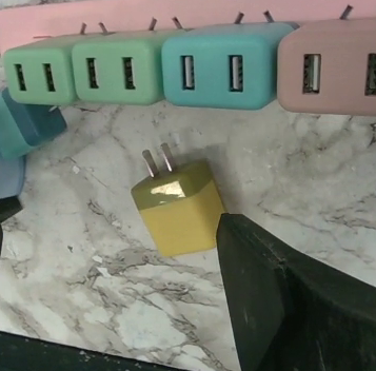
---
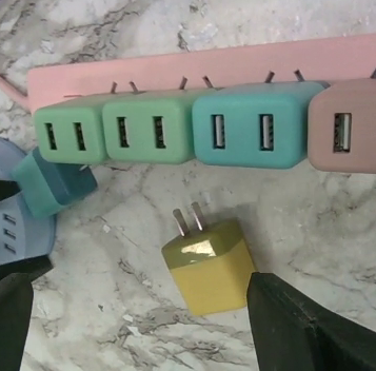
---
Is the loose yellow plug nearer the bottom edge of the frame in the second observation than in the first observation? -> Yes
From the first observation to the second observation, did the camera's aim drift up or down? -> Up
